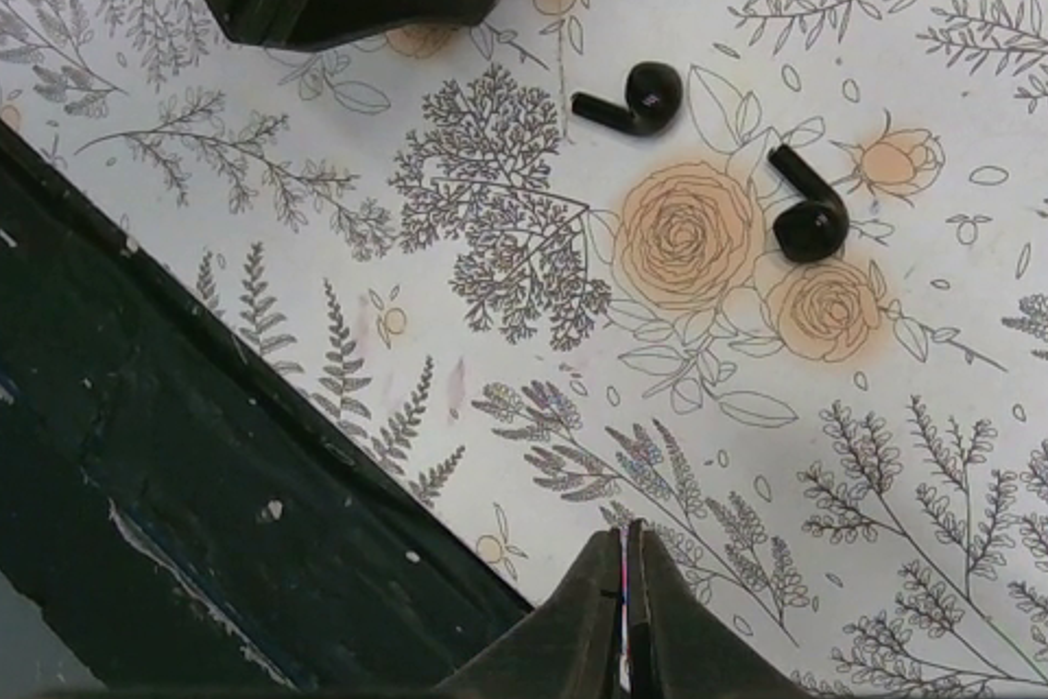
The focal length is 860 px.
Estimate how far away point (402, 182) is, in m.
0.252
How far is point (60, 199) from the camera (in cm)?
29.9
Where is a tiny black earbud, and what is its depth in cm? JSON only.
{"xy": [653, 86], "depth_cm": 21.9}
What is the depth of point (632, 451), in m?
0.234
